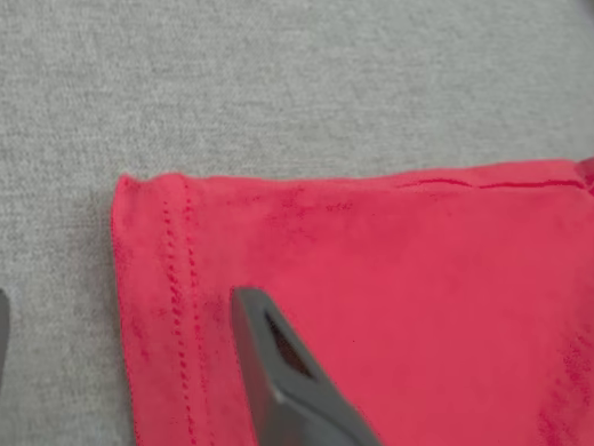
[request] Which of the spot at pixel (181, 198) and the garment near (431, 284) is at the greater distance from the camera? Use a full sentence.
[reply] Of the pair the spot at pixel (181, 198) and the garment near (431, 284), the one farther out is the garment near (431, 284).
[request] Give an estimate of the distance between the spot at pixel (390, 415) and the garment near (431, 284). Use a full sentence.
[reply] The segment joining the spot at pixel (390, 415) and the garment near (431, 284) has a length of 4.2cm.
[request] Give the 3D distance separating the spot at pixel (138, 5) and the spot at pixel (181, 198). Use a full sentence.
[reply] The estimated distance from the spot at pixel (181, 198) to the spot at pixel (138, 5) is 6.9cm.
